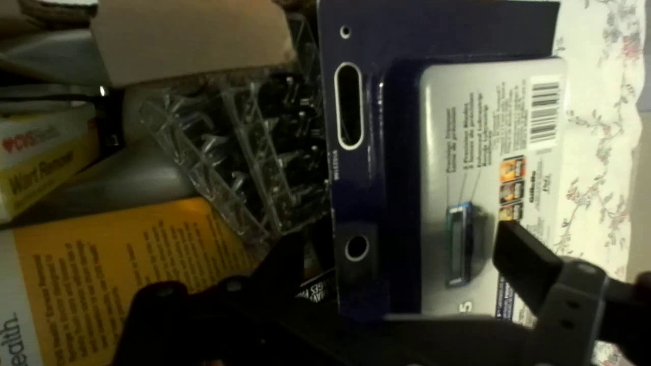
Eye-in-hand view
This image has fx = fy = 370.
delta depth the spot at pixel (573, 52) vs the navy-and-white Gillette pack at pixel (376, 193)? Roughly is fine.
18 cm.

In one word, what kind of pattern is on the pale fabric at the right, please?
Floral

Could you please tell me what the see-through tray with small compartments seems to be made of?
Clear plastic

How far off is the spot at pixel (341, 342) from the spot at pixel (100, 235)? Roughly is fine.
9 cm.

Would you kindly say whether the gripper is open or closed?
It's open

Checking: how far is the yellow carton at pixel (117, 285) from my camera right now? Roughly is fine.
12 cm.

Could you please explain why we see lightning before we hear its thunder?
Light travels much faster than sound, so the flash reaches us first.

